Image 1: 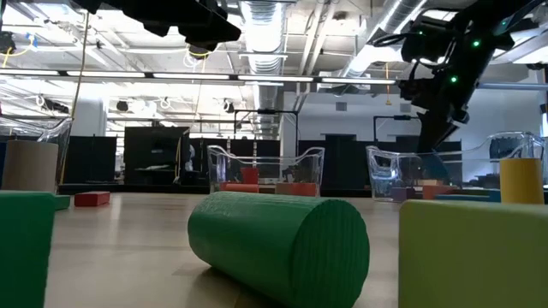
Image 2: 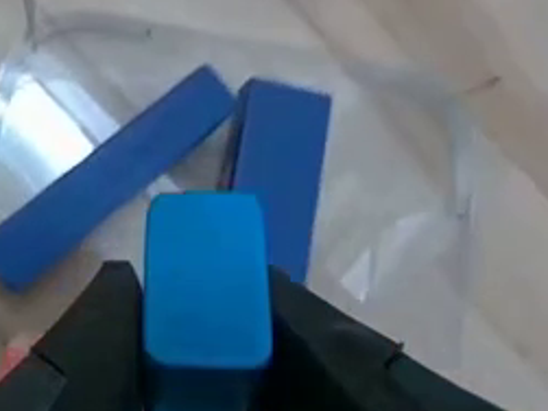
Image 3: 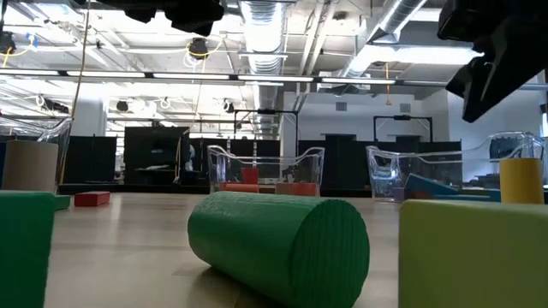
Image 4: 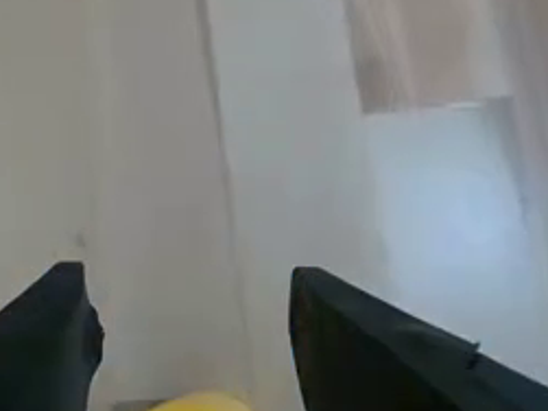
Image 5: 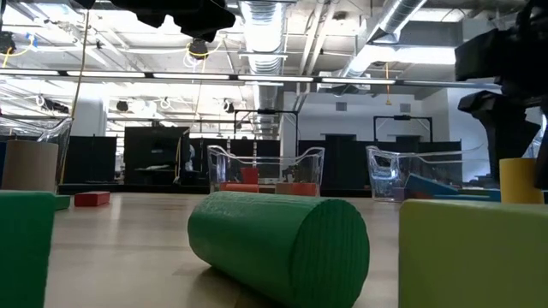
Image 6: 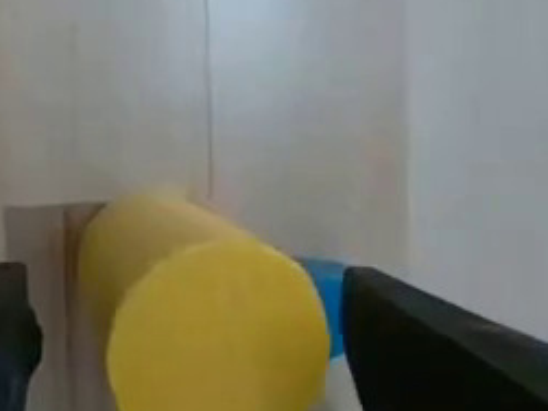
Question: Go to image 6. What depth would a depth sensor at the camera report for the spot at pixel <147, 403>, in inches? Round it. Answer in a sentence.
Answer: The spot at pixel <147, 403> lies at roughly 3 inches from the camera.

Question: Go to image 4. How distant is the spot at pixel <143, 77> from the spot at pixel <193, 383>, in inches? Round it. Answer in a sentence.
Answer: The straight-line distance between the spot at pixel <193, 383> and the spot at pixel <143, 77> is 4 inches.

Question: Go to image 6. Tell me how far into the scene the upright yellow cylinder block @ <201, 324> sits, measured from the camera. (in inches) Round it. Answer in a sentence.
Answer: The camera sees the upright yellow cylinder block @ <201, 324> at a depth of 4 inches.

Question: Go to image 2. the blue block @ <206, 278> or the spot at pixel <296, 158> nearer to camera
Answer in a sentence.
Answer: Comparing the blue block @ <206, 278> and the spot at pixel <296, 158>, the smaller distance from the camera belongs to the blue block @ <206, 278>.

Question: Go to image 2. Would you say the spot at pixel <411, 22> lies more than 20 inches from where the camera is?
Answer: No

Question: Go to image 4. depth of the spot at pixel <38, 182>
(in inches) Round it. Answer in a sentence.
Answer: Measured from the camera, the spot at pixel <38, 182> is 9 inches away.

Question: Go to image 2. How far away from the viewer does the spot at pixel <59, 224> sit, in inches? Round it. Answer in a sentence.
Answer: The spot at pixel <59, 224> sits 7 inches from the camera.

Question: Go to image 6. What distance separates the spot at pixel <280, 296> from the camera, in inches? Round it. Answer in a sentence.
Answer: Seen from the camera, the spot at pixel <280, 296> lies at a depth of 4 inches.

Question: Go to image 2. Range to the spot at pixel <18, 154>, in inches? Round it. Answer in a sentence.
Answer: The spot at pixel <18, 154> has a depth from the camera of 8 inches.

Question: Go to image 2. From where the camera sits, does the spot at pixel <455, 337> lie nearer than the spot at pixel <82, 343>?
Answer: No

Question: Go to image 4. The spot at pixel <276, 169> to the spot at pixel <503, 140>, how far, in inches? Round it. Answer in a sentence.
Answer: The 3D distance between the spot at pixel <276, 169> and the spot at pixel <503, 140> comes to 3 inches.

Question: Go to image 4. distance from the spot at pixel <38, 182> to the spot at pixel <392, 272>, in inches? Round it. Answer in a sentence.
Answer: The Euclidean distance from the spot at pixel <38, 182> to the spot at pixel <392, 272> measures 5 inches.

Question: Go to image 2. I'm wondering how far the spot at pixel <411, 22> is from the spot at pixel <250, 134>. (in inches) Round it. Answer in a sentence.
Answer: The distance separating the spot at pixel <250, 134> and the spot at pixel <411, 22> is roughly 3 inches.

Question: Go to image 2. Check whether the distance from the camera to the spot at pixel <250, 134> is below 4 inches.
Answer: No

